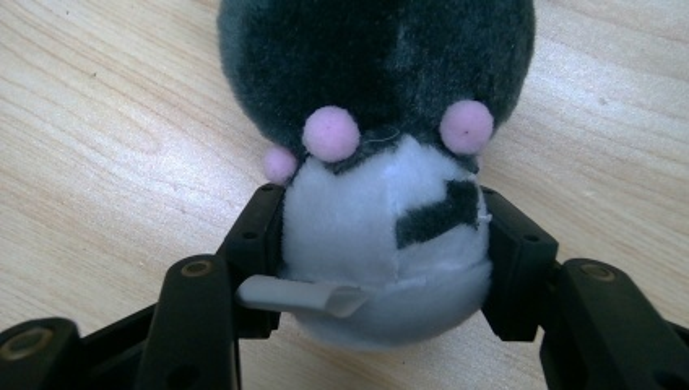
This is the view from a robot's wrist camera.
### Estimate how far from the lens the surface at (488,249) is. (Unit: cm) Just the number.
8.0

### What's the straight distance from the surface at (597,187) over to the surface at (368,168)? (Unit: cm) Just the number.
8.5

### Please tell me the depth of the surface at (114,125) as seen from the camera. (Unit: cm) Just the number.
11.8

### Which is closer to where the photo was taken from, the surface at (597,187) or the surface at (368,168)?
surface at (368,168)

### Length of the straight line joining the surface at (488,249) and the surface at (580,85)? (Unit: cm) Just the number.
6.6

### Give me the depth of the surface at (174,104). (Unit: cm) Just the number.
11.6

